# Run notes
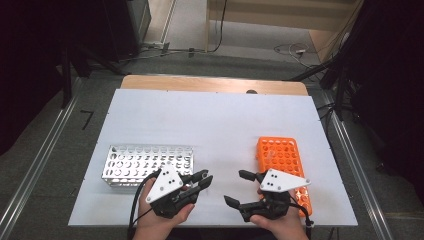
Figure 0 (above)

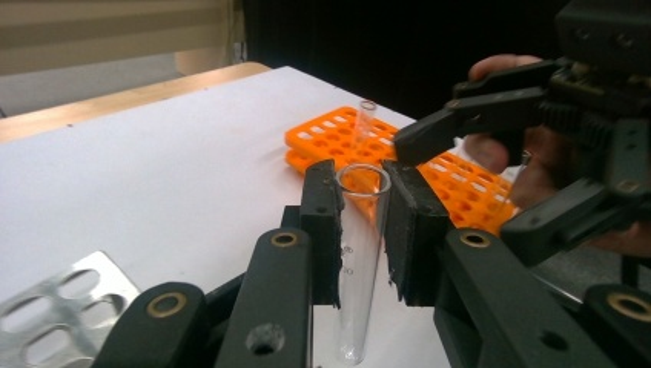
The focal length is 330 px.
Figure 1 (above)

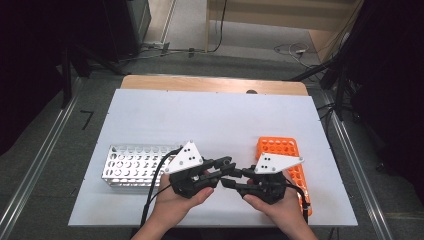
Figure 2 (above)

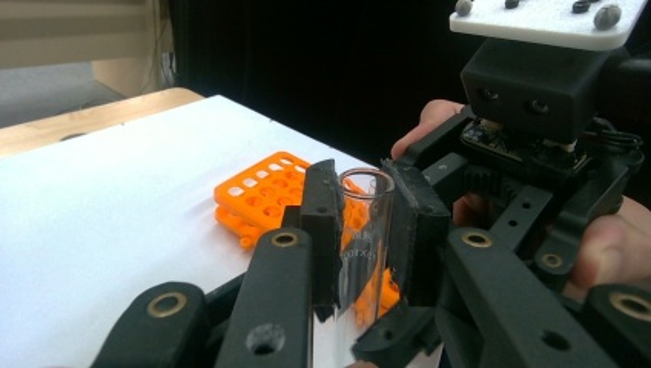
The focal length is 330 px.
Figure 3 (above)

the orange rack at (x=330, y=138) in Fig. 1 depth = 38cm
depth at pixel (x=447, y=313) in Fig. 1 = 8cm
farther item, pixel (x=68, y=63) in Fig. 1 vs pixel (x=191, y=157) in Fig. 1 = pixel (x=68, y=63) in Fig. 1
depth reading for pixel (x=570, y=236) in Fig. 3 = 11cm
